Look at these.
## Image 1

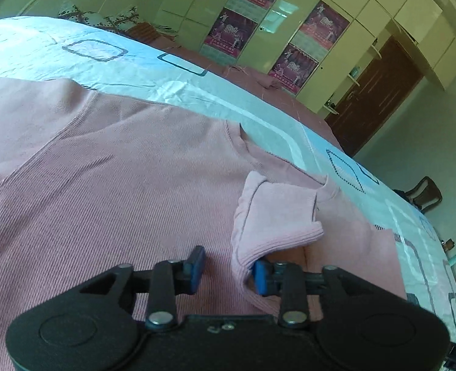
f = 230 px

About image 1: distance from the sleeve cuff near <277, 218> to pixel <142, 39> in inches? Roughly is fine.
About 63 inches.
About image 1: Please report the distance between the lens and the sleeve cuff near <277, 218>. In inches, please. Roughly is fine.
About 6 inches.
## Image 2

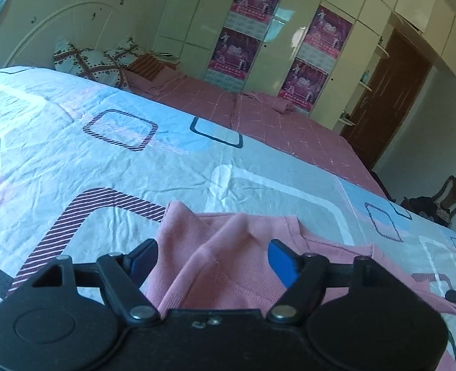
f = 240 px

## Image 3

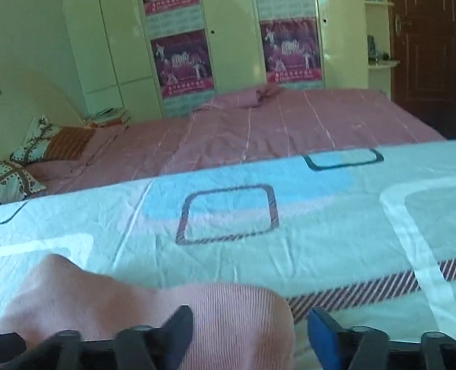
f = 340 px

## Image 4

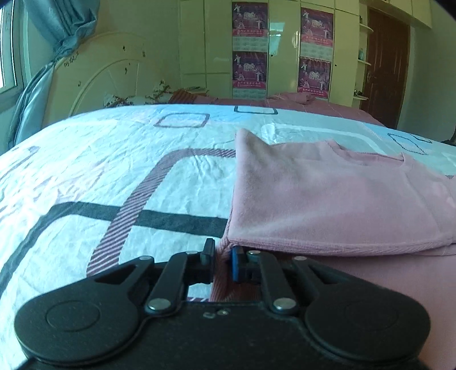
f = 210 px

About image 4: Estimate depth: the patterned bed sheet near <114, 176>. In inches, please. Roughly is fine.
About 10 inches.
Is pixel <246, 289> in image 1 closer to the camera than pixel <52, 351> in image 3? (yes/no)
No.
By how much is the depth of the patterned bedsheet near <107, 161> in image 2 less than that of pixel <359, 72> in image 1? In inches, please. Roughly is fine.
81 inches.
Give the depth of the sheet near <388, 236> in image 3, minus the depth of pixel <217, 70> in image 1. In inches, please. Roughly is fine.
-48 inches.
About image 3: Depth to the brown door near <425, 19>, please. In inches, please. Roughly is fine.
About 93 inches.
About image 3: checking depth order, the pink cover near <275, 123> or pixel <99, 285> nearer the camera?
Pixel <99, 285>.
